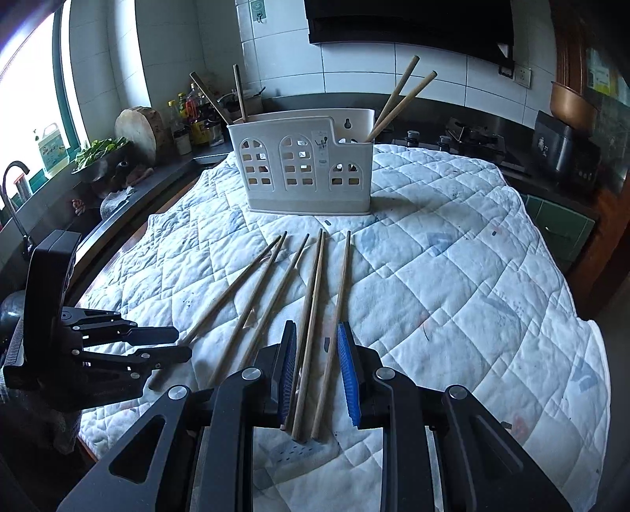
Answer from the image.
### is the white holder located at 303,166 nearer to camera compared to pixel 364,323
no

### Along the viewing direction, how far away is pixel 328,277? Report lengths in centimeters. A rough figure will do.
From the look of it, pixel 328,277 is 26 centimetres from the camera.

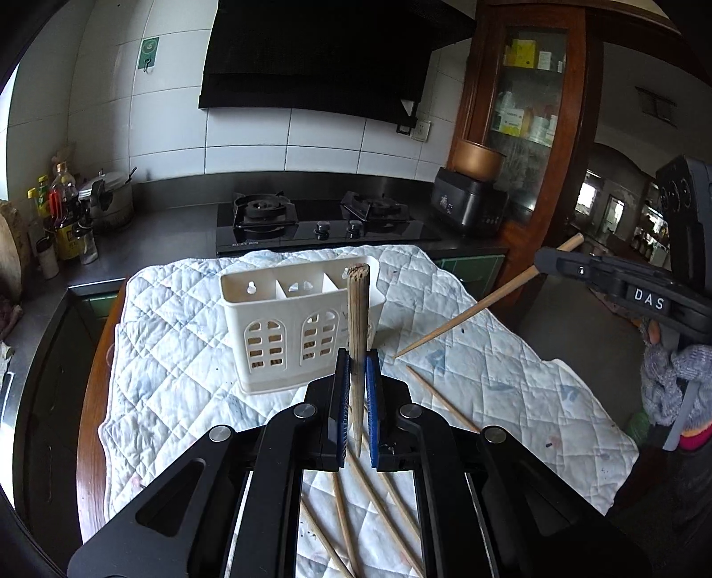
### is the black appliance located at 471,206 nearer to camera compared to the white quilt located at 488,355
no

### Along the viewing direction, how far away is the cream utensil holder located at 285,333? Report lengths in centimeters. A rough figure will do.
From the look of it, the cream utensil holder located at 285,333 is 28 centimetres from the camera.

